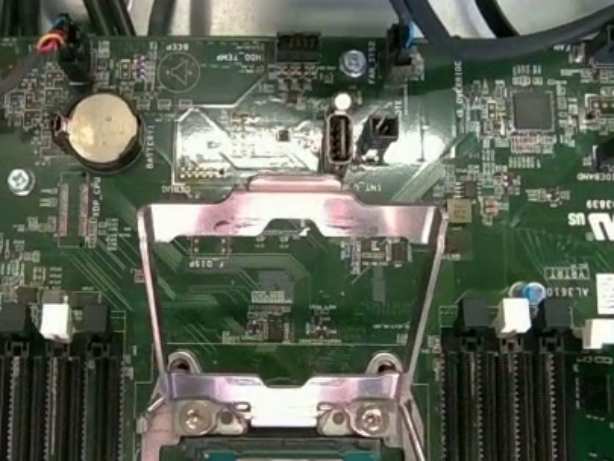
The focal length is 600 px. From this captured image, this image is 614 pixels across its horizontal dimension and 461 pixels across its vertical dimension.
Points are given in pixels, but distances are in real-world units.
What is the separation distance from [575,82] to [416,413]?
106 mm

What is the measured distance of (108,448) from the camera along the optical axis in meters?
0.15

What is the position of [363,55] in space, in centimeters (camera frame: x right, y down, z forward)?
(1.6, -5.0, 18.0)

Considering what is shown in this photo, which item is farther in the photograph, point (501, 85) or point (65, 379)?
point (501, 85)

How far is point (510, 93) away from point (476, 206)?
3.5 cm

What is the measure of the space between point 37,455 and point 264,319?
0.232 feet

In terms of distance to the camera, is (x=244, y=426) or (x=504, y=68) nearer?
(x=244, y=426)

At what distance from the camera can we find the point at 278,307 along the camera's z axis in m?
0.17

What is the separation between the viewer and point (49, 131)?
0.550ft

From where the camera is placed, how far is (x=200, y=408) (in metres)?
0.15

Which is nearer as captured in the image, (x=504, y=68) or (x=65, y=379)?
(x=65, y=379)

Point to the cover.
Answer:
(287, 202)

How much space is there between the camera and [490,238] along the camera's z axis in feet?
0.57

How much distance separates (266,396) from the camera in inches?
6.03

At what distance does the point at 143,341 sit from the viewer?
160 millimetres

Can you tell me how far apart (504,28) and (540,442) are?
0.395 feet

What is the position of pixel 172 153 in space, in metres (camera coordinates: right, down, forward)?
(-0.038, -0.022, 0.171)

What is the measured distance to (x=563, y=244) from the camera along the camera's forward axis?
0.17m
